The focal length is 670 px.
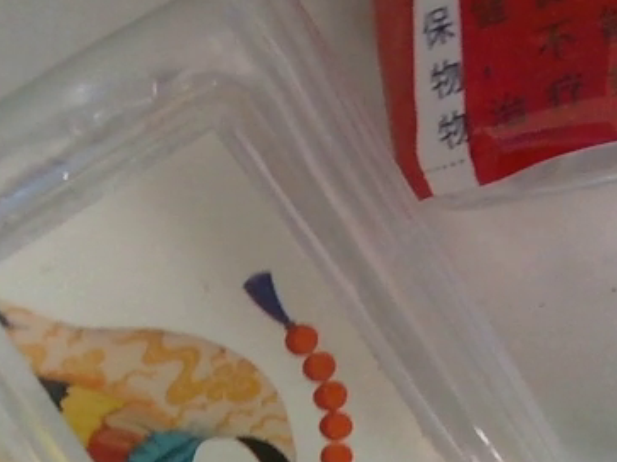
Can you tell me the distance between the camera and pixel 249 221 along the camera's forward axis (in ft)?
0.203

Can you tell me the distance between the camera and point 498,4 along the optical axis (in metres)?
0.070

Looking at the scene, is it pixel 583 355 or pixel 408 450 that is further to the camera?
pixel 583 355

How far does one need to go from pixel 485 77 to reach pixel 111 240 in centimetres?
4.2

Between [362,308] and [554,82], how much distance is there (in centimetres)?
3.0

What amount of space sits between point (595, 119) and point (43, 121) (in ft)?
0.307

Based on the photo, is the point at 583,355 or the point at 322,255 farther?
the point at 583,355

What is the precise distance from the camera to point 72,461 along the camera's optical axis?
0.063 metres

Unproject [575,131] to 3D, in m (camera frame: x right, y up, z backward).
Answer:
(0.027, 0.010, -0.067)

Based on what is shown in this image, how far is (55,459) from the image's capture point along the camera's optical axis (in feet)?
0.206

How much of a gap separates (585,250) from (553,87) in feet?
0.230

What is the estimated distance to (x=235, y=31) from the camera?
121 mm

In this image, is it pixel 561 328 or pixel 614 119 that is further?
pixel 561 328

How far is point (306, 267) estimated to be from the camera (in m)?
0.063

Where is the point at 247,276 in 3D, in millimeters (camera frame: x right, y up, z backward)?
(-6, -4, -62)

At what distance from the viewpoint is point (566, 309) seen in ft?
0.423

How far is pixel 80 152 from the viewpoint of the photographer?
2.31 inches

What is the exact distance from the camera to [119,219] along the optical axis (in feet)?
0.197

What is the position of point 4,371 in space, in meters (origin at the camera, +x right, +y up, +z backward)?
(-0.027, -0.013, -0.061)

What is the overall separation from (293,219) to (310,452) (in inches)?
0.90
